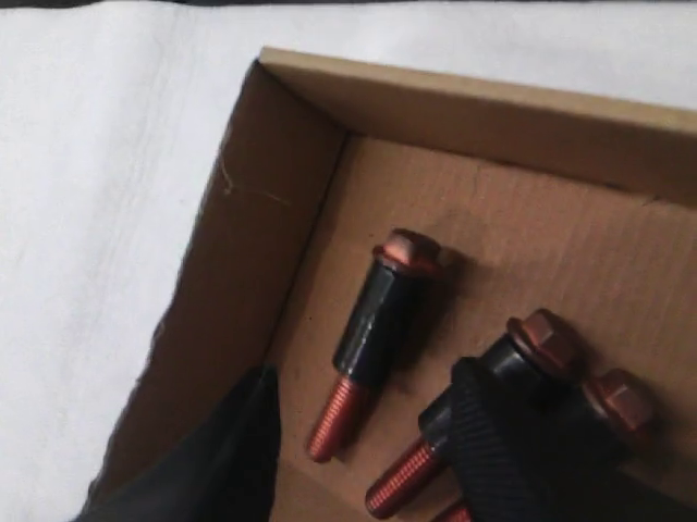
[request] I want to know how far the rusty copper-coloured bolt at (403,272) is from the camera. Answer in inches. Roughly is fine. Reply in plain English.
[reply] That's 6 inches.
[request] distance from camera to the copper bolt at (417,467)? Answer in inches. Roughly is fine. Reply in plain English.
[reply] I'd estimate 5 inches.
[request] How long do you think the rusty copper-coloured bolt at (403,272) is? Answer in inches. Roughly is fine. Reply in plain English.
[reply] It's about 3 inches long.
